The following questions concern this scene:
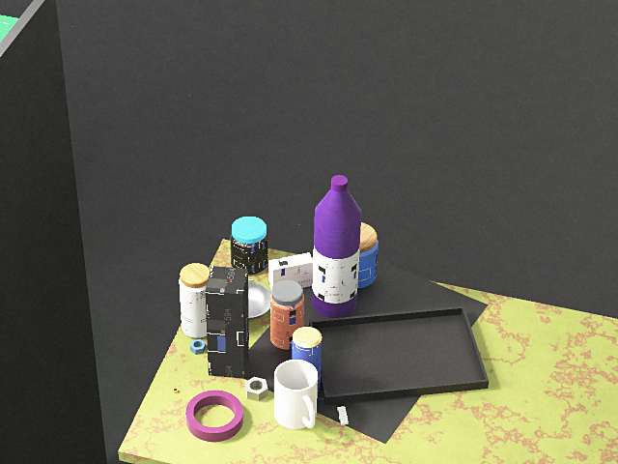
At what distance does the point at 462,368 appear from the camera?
2.749 meters

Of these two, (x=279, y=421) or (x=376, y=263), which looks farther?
(x=376, y=263)

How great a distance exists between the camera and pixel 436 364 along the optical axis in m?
2.756

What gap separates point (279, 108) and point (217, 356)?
2203mm

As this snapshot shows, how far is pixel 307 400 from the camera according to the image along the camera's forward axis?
2568 millimetres

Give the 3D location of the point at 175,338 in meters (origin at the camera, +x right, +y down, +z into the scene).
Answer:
(-0.257, 0.205, 2.801)

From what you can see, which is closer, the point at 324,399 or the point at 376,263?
the point at 324,399

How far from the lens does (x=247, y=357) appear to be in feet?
9.030

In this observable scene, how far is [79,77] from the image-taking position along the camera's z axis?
4.910m

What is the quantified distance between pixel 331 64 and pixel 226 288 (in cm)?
251.2

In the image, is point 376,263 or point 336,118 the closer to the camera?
point 376,263

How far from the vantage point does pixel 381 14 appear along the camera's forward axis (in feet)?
17.187

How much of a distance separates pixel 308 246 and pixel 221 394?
1657mm

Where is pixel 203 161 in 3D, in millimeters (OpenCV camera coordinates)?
(-332, -220, 4580)

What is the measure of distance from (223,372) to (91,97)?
229.6 centimetres

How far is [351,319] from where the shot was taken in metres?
2.822

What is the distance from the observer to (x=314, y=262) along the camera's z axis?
2.796 m

